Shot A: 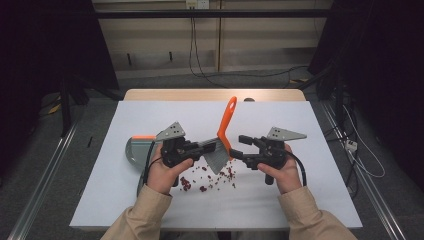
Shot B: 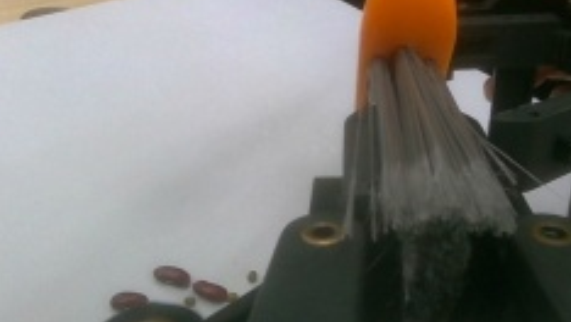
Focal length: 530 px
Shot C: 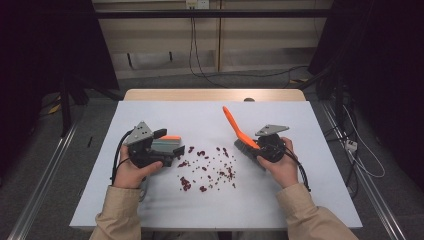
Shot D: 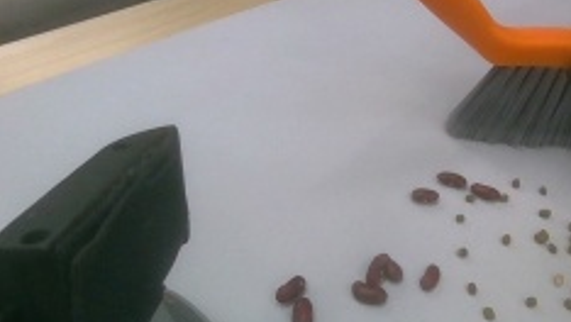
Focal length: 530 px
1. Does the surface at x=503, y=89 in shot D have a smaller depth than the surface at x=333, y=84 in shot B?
yes
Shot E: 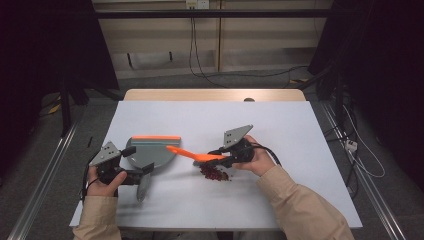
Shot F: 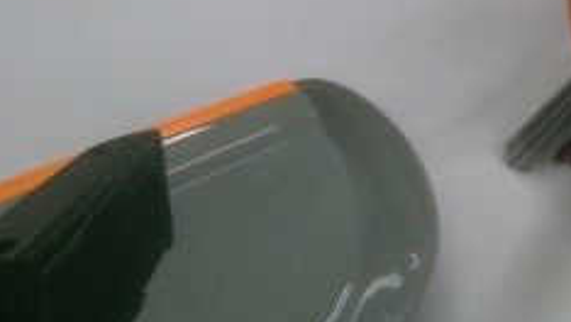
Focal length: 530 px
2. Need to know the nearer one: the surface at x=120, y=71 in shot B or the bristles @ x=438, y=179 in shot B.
bristles @ x=438, y=179 in shot B
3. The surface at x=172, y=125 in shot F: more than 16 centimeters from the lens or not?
yes
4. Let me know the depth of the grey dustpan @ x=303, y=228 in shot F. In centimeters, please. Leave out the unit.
21.1
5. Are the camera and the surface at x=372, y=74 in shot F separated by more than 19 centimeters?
yes
